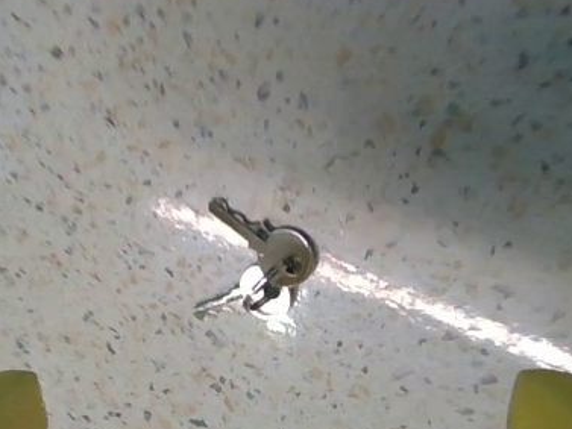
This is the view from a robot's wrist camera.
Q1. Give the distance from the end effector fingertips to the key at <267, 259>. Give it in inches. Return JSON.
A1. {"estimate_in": 2.1}

